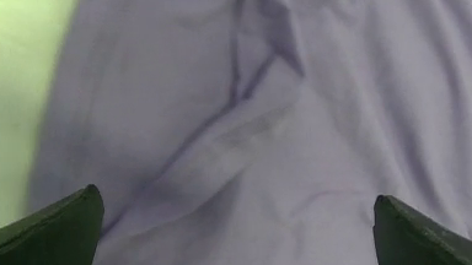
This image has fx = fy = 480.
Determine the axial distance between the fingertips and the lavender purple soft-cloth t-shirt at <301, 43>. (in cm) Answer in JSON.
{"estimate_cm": 11.6}
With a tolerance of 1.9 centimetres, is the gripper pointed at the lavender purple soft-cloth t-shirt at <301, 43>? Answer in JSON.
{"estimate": false}
